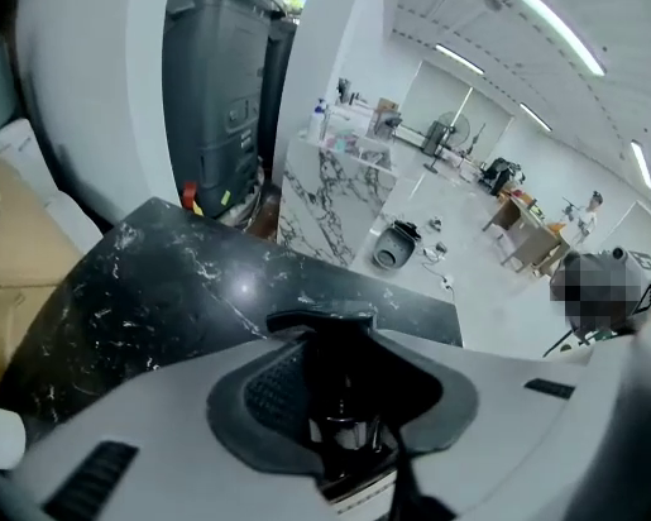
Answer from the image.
Depth of the tall grey bin at [224, 92] from the viewer? Approximately 0.48 m.
The surface at [398, 221] — depth? Depth: 1.61 m.
Checking: how far is the surface at [473, 153] from my camera right now? About 4.17 m.
depth from camera for the surface at [427, 162] The camera is 3.78 m from the surface at [427, 162].
The surface at [499, 287] is how far from the camera? Roughly 1.66 m from the viewpoint.
